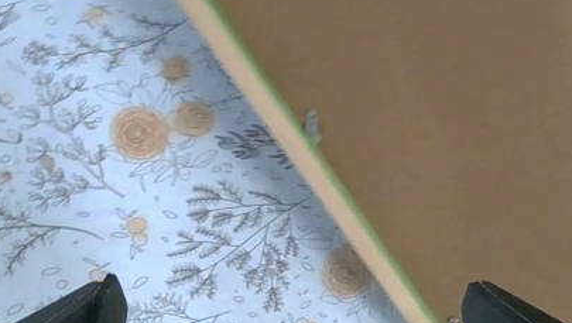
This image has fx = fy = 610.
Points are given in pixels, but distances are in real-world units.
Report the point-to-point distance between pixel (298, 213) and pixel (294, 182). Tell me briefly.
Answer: Best guess: 24 mm.
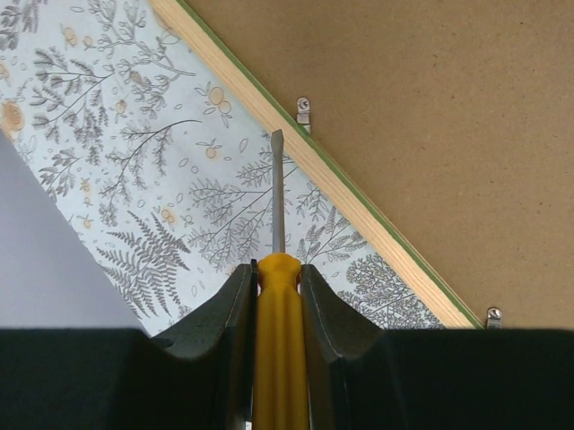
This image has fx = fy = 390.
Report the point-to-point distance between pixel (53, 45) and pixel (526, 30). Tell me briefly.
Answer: Best guess: 339 mm.
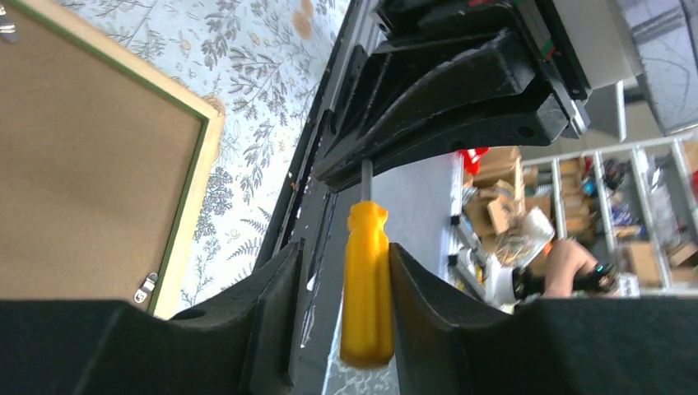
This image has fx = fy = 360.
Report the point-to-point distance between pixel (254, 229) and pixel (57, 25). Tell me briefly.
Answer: Best guess: 228 mm.
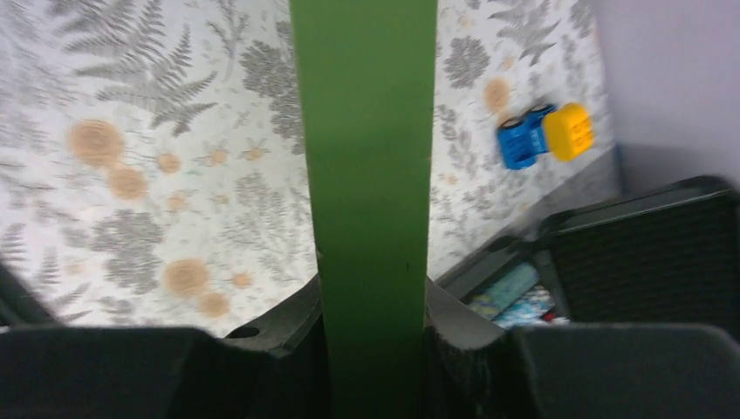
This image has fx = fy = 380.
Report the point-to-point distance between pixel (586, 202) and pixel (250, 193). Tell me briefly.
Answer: Best guess: 490 mm.
